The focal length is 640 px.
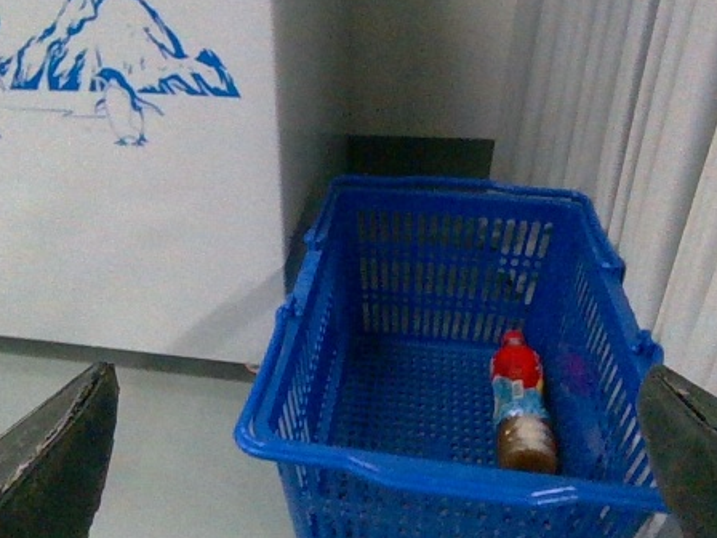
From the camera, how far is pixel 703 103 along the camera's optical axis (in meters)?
0.484

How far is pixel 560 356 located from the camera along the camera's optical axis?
27.90 inches

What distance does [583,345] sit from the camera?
2.050 feet

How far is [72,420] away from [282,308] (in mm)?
521

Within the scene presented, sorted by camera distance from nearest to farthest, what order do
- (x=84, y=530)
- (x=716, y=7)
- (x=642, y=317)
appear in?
(x=84, y=530) < (x=716, y=7) < (x=642, y=317)

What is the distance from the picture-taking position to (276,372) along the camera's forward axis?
0.550 meters

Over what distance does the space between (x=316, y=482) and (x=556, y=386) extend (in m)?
0.330

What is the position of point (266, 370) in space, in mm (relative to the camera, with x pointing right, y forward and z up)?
(-78, 539, -86)

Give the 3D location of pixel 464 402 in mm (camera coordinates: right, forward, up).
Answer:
(131, 809, -166)

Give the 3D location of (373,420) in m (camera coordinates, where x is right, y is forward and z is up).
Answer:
(0.017, 0.786, -0.184)

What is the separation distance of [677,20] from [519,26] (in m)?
0.546

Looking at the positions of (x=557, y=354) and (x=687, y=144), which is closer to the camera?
(x=687, y=144)

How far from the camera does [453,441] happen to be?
2.501 feet

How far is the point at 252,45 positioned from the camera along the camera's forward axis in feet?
1.895

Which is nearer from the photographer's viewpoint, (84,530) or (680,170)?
(84,530)

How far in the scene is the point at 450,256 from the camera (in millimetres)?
815

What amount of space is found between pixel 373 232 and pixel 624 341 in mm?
371

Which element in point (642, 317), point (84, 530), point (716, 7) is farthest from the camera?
point (642, 317)

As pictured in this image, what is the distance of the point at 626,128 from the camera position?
632mm

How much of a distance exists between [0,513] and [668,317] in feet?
1.859

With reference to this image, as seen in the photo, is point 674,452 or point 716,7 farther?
point 716,7

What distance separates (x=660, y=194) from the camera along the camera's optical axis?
558 millimetres

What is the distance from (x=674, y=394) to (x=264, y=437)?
0.424m
